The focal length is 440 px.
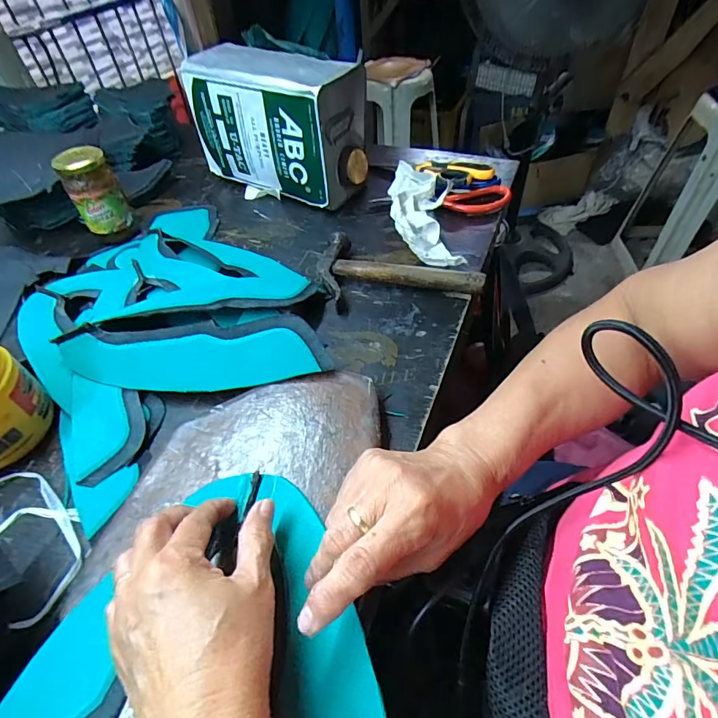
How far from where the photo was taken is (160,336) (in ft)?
1.339

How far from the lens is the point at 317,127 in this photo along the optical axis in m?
0.528

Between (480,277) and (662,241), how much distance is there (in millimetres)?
1203

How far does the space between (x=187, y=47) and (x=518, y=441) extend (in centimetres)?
256.5

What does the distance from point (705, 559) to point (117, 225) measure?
0.659m

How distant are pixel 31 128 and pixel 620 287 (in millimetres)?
973

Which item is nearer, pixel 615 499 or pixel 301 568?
pixel 615 499

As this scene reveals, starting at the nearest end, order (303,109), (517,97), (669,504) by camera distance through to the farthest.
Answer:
(669,504) → (303,109) → (517,97)

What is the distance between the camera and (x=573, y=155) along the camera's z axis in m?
1.600

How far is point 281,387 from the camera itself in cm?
38.8

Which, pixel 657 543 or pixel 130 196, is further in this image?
pixel 130 196

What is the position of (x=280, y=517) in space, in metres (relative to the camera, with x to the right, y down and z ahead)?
(-0.055, 0.111, 0.307)

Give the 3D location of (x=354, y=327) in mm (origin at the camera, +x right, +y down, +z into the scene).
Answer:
(-5, -33, 459)

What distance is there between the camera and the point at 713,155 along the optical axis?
111.8 centimetres

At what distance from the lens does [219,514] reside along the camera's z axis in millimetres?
287

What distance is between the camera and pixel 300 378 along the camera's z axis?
0.390 metres

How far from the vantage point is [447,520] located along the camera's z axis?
0.814 feet

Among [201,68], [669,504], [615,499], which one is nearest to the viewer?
[669,504]

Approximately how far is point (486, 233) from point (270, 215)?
296 millimetres

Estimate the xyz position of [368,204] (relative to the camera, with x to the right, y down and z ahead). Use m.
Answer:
(0.013, -0.215, 0.611)

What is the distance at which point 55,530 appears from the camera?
0.332m

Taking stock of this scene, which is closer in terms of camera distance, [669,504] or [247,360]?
[669,504]

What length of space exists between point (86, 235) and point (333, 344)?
16.74 inches
